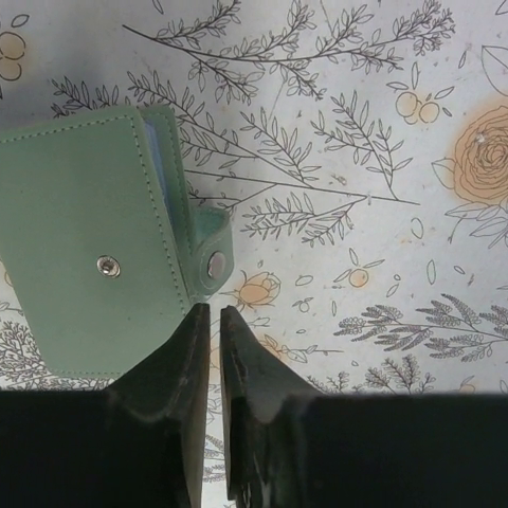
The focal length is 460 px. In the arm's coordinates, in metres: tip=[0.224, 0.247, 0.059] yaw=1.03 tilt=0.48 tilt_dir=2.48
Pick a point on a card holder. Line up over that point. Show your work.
Card holder: pixel (114, 253)
Spot straight below the gripper: (212, 294)
Gap right in the image ≈ -0.033 m
Gap up in the image ≈ 0.015 m
Image right, in the arm's axes = (cos(yaw), sin(yaw)) = (cos(1.03), sin(1.03)) = (0.515, 0.857)
Image up, in the arm's axes = (-sin(yaw), cos(yaw)) = (-0.857, 0.515)
Move = gap right × image right + gap up × image up = -0.033 × (0.515, 0.857) + 0.015 × (-0.857, 0.515) = (-0.030, -0.021) m
New position = tip + move = (0.224, 0.247) + (-0.030, -0.021) = (0.194, 0.226) m
Length of the move = √((-0.030)² + (-0.021)²) = 0.037 m
Lined up to begin with (within 0.02 m)? 0.037 ≥ 0.02, so no
